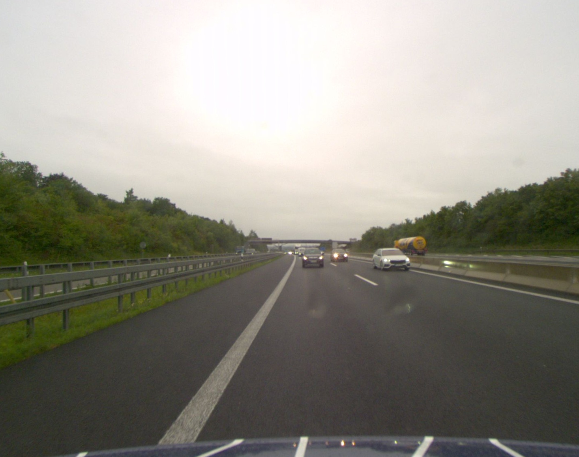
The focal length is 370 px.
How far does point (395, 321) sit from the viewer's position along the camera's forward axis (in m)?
8.05

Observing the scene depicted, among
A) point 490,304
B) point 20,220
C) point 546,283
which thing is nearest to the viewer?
point 490,304

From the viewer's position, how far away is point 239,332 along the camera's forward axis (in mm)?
7517

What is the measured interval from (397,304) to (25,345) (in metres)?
8.75

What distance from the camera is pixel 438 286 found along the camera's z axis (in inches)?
567

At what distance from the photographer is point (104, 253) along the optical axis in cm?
4116

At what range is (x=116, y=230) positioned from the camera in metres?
46.8

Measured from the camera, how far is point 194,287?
15.3 metres

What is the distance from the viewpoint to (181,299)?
42.4 ft

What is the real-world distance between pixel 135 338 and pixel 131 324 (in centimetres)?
160

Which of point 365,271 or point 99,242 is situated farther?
point 99,242

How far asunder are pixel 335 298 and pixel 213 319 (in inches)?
178

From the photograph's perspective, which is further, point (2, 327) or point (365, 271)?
point (365, 271)

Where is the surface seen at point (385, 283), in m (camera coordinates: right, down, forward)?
(4.33, 2.49, 16.24)

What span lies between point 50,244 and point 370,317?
1350 inches

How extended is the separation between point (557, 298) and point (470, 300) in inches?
95.9

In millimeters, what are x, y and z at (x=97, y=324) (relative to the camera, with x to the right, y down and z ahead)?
(-4619, 2350, 9013)

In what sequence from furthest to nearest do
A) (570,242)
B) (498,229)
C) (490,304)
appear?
1. (498,229)
2. (570,242)
3. (490,304)

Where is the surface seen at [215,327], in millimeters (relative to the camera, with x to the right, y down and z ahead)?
(-1621, 2218, 8160)

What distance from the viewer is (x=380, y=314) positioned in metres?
8.94

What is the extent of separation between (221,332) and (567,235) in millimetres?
63704

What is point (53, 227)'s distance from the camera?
33860 mm

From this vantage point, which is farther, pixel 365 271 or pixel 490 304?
pixel 365 271
